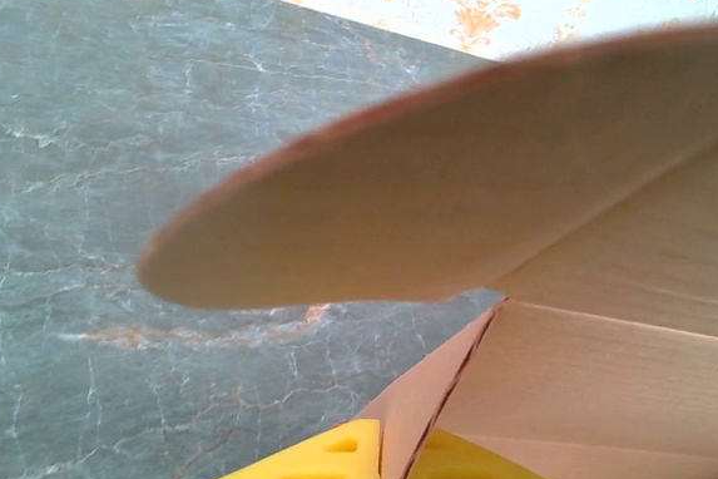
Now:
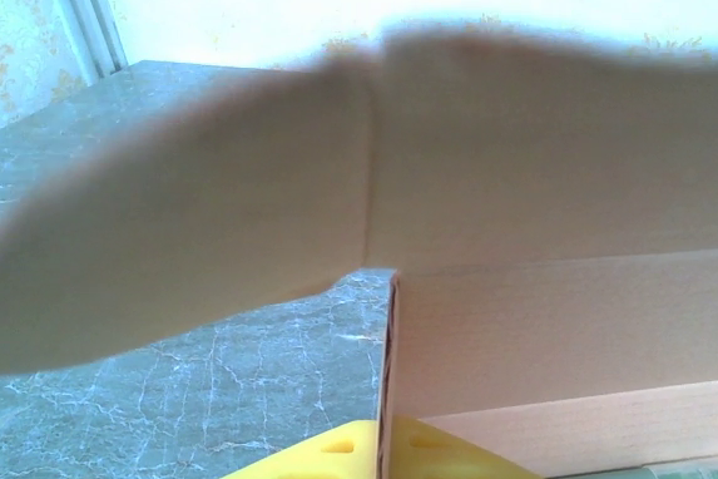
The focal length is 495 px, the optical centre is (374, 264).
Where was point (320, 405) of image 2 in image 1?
[12, 432]
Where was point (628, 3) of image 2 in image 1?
out of view
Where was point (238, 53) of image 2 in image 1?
out of view
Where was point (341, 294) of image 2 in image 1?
[67, 277]
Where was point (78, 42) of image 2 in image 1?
out of view
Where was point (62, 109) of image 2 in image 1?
out of view
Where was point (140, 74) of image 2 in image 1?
out of view
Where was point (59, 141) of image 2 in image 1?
out of view
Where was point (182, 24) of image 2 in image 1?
out of view
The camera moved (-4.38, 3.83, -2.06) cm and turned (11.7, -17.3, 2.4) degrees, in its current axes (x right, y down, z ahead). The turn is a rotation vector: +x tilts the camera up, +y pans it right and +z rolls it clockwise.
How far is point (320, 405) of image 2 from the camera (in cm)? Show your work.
Match in image 1: (12, 432)
Lens distortion: small
With the camera's turn undone = (12, 432) rotated by (-11.7, 17.3, -2.4) degrees = (193, 529)
Shift in x = 193 - 320 = -127 px
Pixels from centre = 193 - 374 = -181 px
Depth = (focal length * move right - pixels from centre * move ahead) / shift = (495 * (-4.38) - (-181) * (-2.06)) / (-127) = (-2168.1 - 372.86) / (-127) = -2540.96 / (-127) = 20.0 cm
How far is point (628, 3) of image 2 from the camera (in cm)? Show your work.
Match in image 1: out of view, so can't triangulate
Estimated depth ~ 38.1 cm
